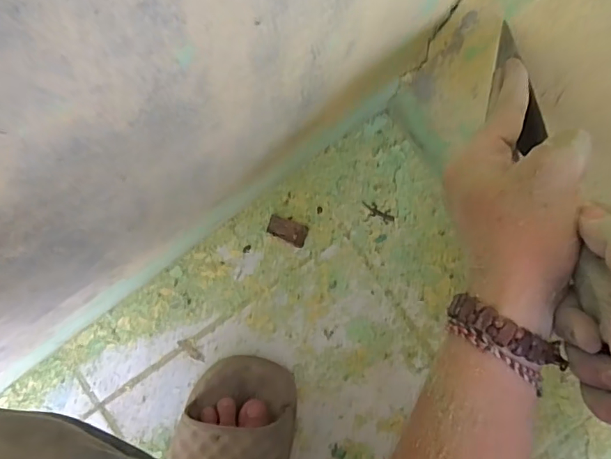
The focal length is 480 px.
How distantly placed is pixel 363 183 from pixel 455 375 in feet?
1.042

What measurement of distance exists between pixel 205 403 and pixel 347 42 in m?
0.358

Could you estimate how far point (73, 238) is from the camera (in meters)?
0.245

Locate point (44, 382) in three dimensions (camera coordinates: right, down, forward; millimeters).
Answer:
(-259, 151, 470)

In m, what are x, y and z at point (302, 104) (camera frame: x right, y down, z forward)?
(-0.002, -0.080, 0.313)

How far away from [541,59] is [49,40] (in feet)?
0.946

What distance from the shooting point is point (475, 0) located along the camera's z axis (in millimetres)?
320

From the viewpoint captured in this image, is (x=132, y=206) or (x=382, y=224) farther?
(x=382, y=224)

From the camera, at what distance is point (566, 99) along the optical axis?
30.7 cm

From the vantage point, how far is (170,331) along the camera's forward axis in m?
0.486

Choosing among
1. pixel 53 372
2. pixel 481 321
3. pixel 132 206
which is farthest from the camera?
pixel 53 372

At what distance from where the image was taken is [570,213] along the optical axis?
220mm

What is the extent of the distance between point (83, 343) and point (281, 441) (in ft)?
0.709

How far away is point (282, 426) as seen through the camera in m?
0.457

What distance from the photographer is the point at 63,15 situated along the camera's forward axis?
110mm

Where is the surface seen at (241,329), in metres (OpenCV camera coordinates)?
(-0.066, 0.102, 0.492)

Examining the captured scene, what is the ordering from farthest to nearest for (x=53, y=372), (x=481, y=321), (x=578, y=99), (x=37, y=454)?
1. (x=53, y=372)
2. (x=578, y=99)
3. (x=481, y=321)
4. (x=37, y=454)

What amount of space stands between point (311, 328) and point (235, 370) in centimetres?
8.6

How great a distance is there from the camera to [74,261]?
281mm

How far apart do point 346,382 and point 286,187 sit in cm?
21.0

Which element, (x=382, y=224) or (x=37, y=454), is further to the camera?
(x=382, y=224)

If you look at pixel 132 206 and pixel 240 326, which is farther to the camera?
pixel 240 326

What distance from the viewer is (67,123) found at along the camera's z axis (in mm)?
150
